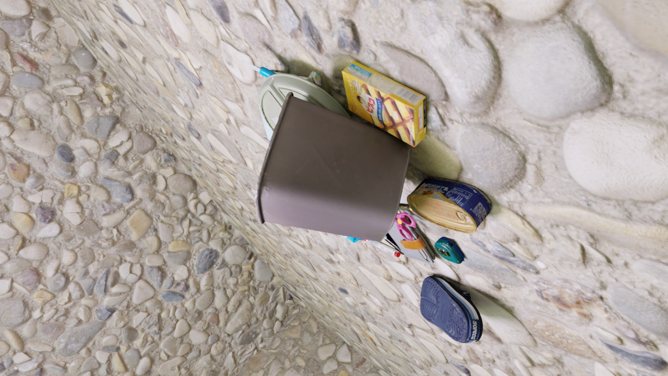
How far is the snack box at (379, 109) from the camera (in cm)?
73.3
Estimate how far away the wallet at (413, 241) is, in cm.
105.5
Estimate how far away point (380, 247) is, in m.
1.242
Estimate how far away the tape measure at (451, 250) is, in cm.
95.5
